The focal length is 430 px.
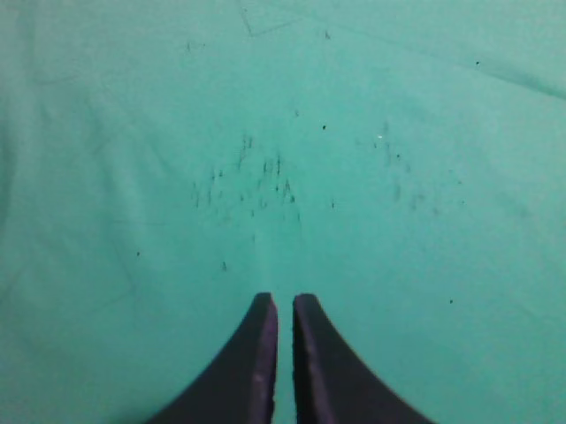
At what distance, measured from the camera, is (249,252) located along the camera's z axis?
0.781 ft

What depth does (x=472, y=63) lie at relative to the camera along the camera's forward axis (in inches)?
9.81

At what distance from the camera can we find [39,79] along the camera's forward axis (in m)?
0.254

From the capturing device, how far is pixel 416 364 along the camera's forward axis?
0.747 ft

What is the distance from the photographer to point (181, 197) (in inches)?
9.57

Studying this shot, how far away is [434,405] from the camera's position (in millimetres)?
225

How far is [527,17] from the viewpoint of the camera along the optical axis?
25.2 centimetres

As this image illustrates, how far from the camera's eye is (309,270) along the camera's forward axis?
236 millimetres

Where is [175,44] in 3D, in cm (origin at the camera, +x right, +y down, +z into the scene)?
(-6.4, -8.9, 25.5)

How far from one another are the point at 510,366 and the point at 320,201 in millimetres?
129

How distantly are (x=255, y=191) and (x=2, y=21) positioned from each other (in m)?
0.183

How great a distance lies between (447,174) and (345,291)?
86mm

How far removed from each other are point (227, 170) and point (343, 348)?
170 mm

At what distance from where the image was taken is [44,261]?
0.787 ft

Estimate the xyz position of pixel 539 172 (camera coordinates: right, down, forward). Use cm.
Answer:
(13.9, -1.3, 24.0)

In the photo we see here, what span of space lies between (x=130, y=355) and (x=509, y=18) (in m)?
0.283

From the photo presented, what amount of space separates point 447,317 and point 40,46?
276mm

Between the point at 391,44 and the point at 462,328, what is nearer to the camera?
the point at 462,328

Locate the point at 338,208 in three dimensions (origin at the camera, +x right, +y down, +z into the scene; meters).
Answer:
(0.029, 0.006, 0.240)

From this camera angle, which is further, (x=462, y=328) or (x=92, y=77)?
(x=92, y=77)
